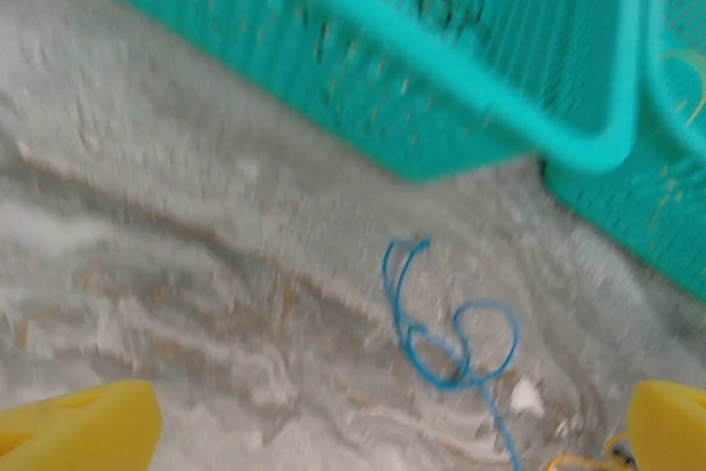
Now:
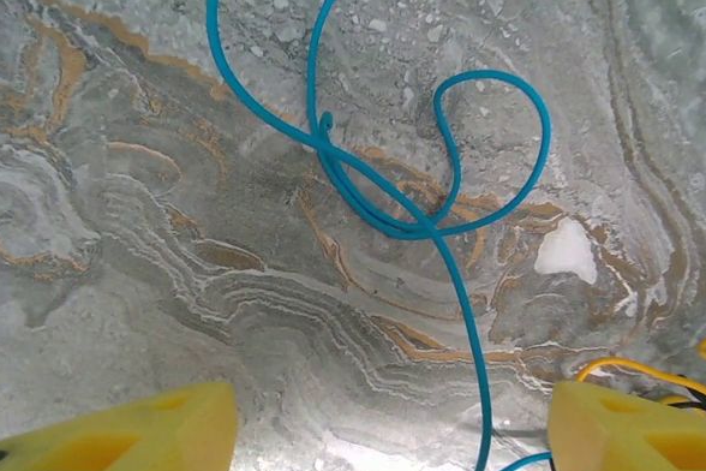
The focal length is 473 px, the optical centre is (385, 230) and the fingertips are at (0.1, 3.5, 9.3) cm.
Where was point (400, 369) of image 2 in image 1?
out of view
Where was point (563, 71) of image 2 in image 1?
[509, 297]
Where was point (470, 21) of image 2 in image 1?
[463, 274]
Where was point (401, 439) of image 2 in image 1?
out of view
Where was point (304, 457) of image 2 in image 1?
out of view
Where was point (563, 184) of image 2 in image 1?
[518, 358]
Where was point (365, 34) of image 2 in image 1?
[417, 282]
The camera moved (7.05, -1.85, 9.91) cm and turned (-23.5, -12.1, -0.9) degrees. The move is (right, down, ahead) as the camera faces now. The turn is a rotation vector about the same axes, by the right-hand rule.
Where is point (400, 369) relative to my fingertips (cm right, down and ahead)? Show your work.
Same point in image 1: out of view, so can't triangulate
Depth by eye ≈ 12.3 cm
Right of the camera = (x − centre x) × depth ÷ focal length = (400 − 385) × 12.3 ÷ 473 = 0.4 cm
Down from the camera = (y − centre y) × depth ÷ focal length = (369 − 230) × 12.3 ÷ 473 = 3.6 cm
Offset = (right, down, depth) − fingertips = (0.4, 3.6, 12.3) − (0.1, 3.5, 9.3) = (0.3, 0.1, 3.0) cm
Would closing now pinch that exact spot? no
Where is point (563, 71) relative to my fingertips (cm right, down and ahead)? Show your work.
Same point in image 1: (509, 297)
Lens distortion: small
With the camera's turn undone = (509, 297) rotated by (23.5, 12.1, 0.9) degrees = (631, 99)
Shift in x = 631 − 563 = 68 px
Pixels from centre = 631 − 385 = 246 px
Depth = (focal length × move right − pixels from centre × move ahead) ÷ shift = (473 × 7.05 − 246 × 9.91) ÷ 68 = (3334.65 − 2437.86) ÷ 68 = 896.79 ÷ 68 = 13.2 cm
Right of the camera = (x − centre x) × depth ÷ focal length = (563 − 385) × 13.2 ÷ 473 = 5.0 cm
Down from the camera = (y − centre y) × depth ÷ focal length = (71 − 230) × 13.2 ÷ 473 = -4.4 cm
Offset = (right, down, depth) − fingertips = (5.0, -4.4, 13.2) − (0.1, 3.5, 9.3) = (4.9, -7.9, 3.9) cm
Would closing now pinch that exact spot? no
